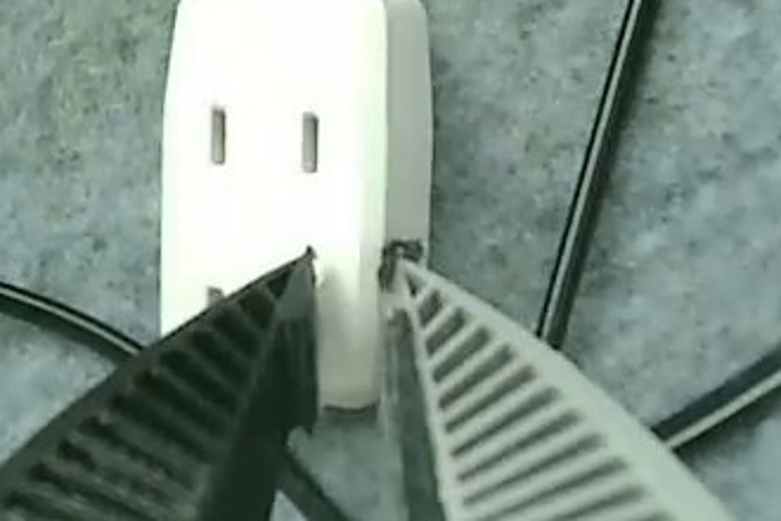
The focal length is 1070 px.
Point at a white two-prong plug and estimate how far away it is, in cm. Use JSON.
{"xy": [299, 117], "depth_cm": 12.5}
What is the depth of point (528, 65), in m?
0.136
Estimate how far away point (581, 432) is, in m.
0.095
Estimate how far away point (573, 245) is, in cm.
12.9
